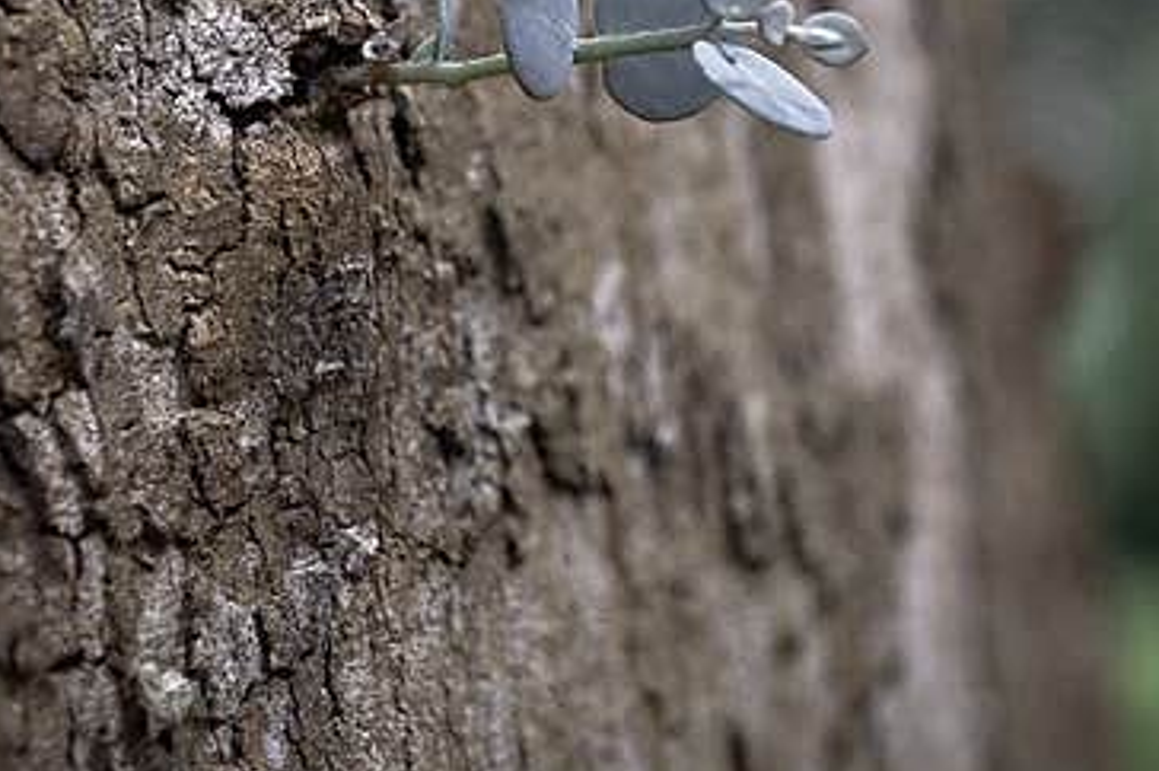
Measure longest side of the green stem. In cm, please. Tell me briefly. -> around 5.8 cm
